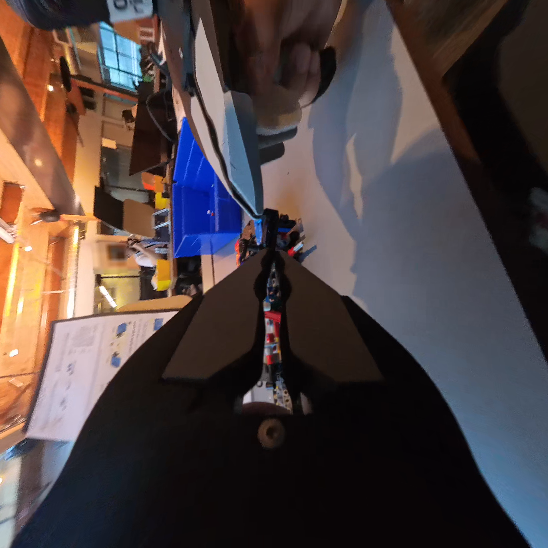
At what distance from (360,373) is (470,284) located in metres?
0.097

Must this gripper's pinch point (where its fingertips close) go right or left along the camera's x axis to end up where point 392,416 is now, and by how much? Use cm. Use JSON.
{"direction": "right", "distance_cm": 3.0}

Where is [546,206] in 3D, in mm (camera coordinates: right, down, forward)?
(130, -32, 109)

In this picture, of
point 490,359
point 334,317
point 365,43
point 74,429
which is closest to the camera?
point 334,317

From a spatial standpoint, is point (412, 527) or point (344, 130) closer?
point (412, 527)

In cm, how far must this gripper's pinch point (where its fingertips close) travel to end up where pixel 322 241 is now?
8.8

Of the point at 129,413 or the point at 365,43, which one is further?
the point at 365,43

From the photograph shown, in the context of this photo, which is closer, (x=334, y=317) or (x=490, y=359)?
(x=334, y=317)

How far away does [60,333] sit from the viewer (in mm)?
639

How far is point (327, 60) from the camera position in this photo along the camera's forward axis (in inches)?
7.16

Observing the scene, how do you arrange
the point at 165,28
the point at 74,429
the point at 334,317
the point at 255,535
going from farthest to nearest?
the point at 74,429, the point at 165,28, the point at 334,317, the point at 255,535

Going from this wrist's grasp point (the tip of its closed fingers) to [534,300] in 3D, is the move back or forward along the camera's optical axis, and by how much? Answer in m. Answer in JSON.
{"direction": "back", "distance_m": 0.051}

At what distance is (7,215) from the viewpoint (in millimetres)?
4459

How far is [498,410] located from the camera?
11.0cm

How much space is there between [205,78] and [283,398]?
0.807ft

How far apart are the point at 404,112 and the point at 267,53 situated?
94 millimetres

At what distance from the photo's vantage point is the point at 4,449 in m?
3.417

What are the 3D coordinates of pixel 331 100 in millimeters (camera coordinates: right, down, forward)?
(53, -161, 213)

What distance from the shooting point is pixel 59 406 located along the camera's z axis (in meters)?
0.565

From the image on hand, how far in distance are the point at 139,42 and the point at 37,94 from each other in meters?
3.666

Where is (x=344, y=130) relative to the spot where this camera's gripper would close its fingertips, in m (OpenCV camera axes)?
(0.061, -0.110, 0.047)

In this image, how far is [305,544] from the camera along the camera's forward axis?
1.45 inches

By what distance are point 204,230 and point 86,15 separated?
535 mm

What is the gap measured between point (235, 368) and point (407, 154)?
16.6 centimetres

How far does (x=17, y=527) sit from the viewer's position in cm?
394.8

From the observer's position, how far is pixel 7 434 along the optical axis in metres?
3.620

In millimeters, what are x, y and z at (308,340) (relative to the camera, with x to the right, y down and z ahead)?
(12, 22, 76)
